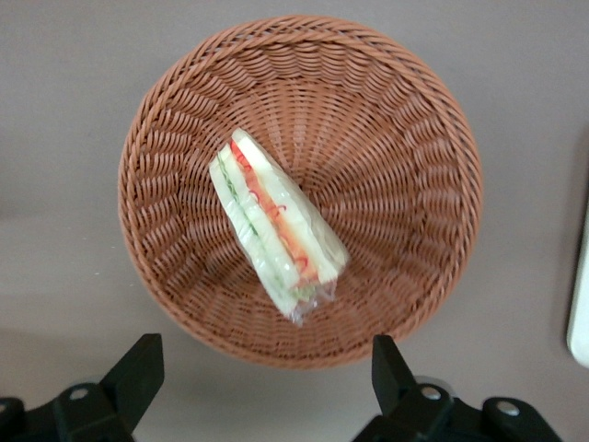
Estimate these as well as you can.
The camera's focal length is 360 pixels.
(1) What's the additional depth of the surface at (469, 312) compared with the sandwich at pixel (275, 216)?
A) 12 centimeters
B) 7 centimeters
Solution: A) 12 centimeters
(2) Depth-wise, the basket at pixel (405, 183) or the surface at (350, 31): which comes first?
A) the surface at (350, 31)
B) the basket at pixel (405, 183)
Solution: A) the surface at (350, 31)
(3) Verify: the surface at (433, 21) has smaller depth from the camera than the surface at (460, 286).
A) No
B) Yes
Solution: B) Yes
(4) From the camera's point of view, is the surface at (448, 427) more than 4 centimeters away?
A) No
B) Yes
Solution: B) Yes
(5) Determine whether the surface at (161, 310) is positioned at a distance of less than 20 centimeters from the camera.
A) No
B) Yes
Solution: A) No
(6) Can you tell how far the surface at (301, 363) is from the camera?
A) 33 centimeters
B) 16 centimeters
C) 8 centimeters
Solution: A) 33 centimeters
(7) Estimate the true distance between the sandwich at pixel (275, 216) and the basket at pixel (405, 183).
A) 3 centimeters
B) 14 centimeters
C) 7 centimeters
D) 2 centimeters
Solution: B) 14 centimeters
